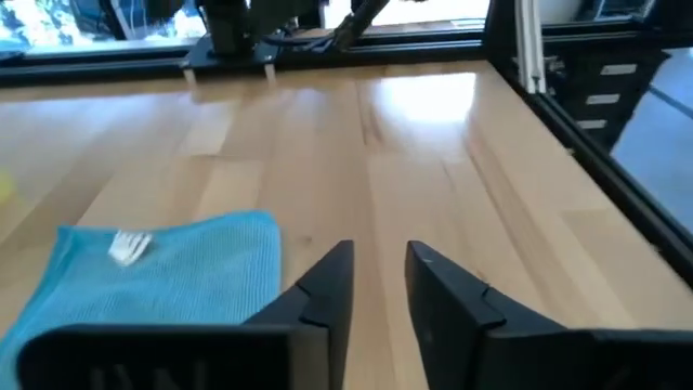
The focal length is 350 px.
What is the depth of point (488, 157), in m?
0.322
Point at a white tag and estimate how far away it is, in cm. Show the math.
Location: (128, 245)
Endpoints: (118, 262), (135, 233)
Apparent size = sqrt((135 - 118)**2 + (262 - 233)**2) = 34 px
True size ~ 2.3 cm
Distance from the camera = focal length * true size / apparent size = 350 * 2.3 / 34 = 23.7 cm
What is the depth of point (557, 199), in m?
0.276
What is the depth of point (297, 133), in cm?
36.6
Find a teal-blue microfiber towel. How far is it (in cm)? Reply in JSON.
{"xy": [203, 280], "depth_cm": 22.9}
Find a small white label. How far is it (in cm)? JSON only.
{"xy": [596, 125], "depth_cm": 54.6}
